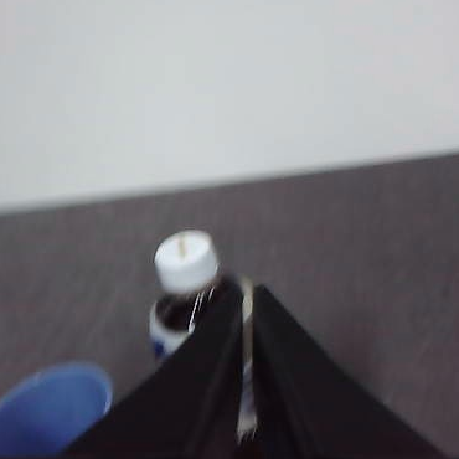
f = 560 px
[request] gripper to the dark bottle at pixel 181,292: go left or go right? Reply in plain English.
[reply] The dark bottle at pixel 181,292 lies to the gripper's left.
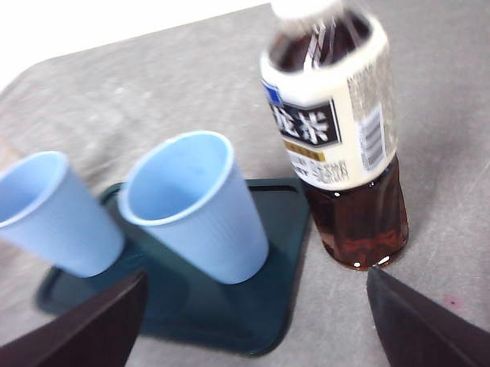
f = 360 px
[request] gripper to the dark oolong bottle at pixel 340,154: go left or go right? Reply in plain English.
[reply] The dark oolong bottle at pixel 340,154 lies to the gripper's right.
